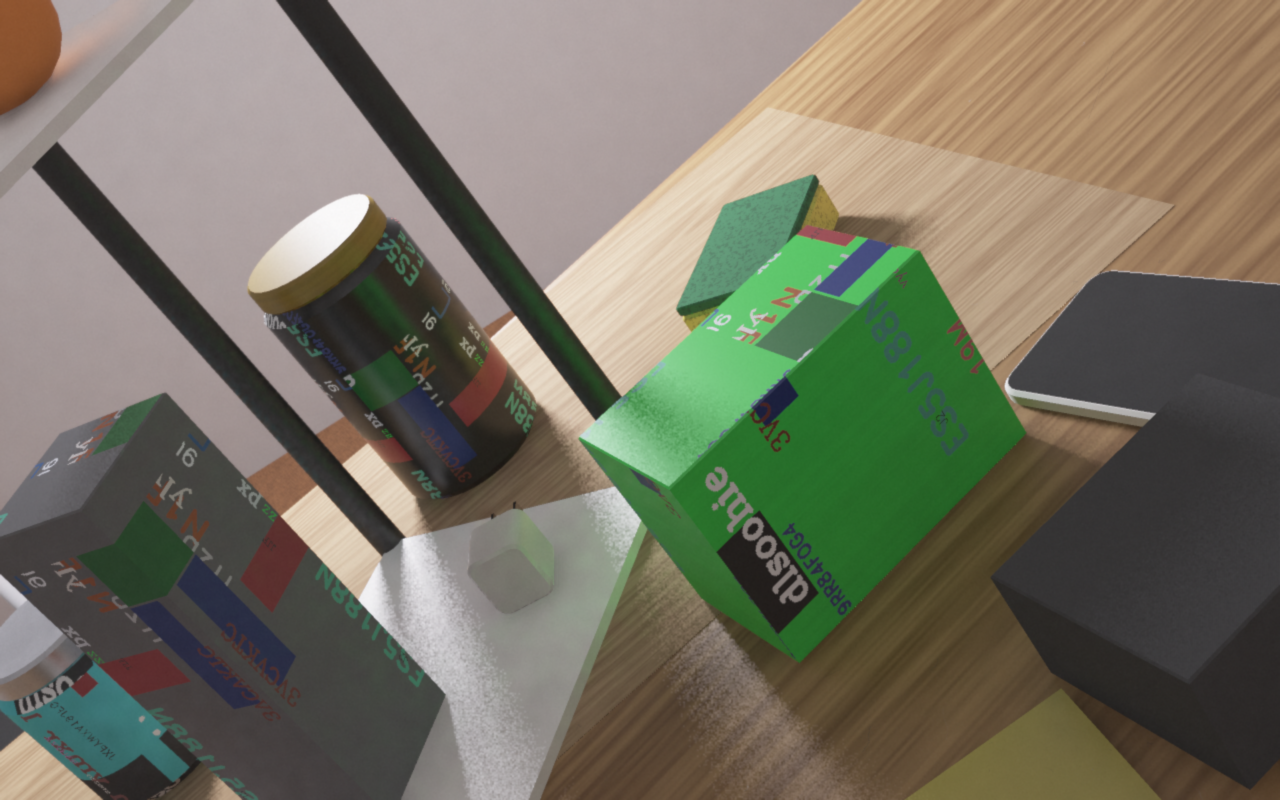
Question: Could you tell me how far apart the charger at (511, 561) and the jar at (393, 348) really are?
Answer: That's roughly 151 mm.

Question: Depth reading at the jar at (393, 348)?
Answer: About 812 mm from the camera.

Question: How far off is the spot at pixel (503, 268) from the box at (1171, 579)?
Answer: Roughly 324 mm.

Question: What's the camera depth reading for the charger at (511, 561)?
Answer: The depth is 720 mm.

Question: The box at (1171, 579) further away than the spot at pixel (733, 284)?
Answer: No.

